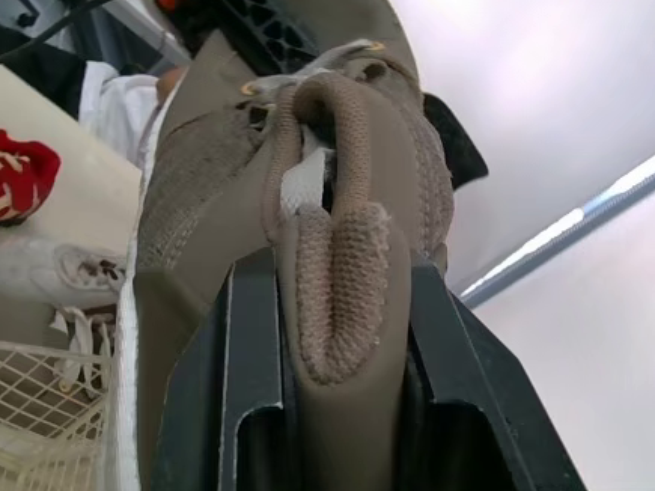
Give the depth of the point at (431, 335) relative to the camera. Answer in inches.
2.7in
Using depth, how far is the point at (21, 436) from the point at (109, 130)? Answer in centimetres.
80.6cm
